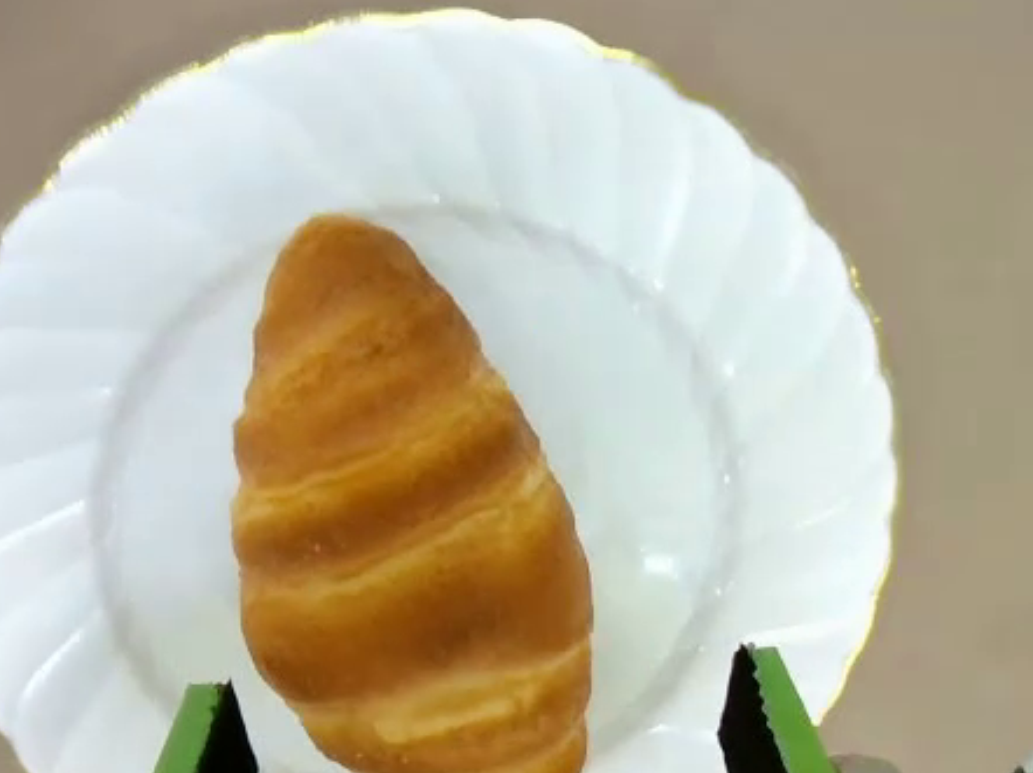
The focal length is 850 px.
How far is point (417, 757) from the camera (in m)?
0.16
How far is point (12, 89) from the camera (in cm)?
15.8
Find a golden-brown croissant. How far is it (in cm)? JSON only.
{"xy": [405, 563], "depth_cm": 14.5}
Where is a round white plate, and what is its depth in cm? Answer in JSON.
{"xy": [765, 351], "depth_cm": 17.5}
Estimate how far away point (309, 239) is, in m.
0.15
